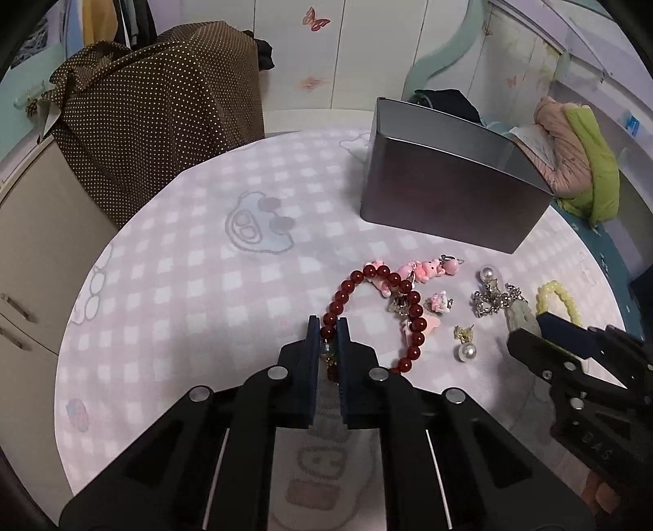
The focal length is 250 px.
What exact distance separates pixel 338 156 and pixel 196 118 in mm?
380

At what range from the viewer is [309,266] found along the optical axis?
0.15 meters

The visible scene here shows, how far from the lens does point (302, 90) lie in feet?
3.38

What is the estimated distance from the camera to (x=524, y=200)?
0.13m

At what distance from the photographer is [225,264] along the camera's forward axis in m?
0.15

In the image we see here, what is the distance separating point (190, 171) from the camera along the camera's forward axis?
209 mm

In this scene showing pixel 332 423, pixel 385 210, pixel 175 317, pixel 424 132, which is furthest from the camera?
pixel 424 132

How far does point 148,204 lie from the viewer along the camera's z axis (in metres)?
0.18

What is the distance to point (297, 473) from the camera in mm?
84

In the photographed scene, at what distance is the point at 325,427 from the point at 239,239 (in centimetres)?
12.7

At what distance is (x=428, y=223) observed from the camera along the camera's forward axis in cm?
17.1

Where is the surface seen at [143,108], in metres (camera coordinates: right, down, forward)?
(-0.392, -0.329, 0.348)

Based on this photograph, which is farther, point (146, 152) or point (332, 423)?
point (146, 152)

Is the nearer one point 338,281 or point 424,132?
point 338,281

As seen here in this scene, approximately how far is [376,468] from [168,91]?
0.60m

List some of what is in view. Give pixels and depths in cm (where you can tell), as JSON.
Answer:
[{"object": "pink checked tablecloth", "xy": [184, 286], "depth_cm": 13.8}, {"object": "dark red bead bracelet", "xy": [414, 311]}, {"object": "pendant", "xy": [520, 319], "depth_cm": 13.8}, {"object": "brown dotted cover", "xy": [155, 114], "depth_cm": 37.0}]

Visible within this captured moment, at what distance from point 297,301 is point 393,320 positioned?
0.183ft

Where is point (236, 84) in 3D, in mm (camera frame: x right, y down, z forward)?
(-244, -475, 513)
